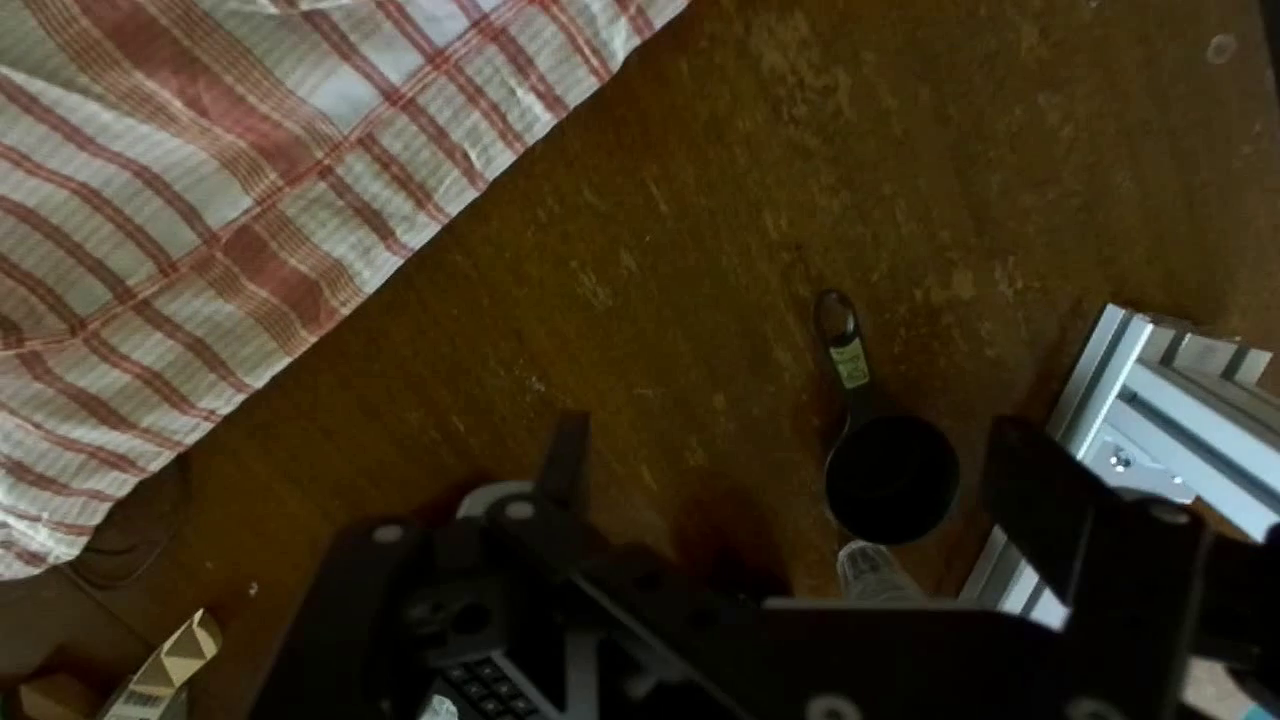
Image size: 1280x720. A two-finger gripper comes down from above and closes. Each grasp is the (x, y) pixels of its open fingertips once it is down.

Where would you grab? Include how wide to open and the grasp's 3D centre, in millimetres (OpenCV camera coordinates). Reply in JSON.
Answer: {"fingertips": [[800, 446], [907, 373]], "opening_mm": 77, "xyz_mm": [126, 29, 446]}

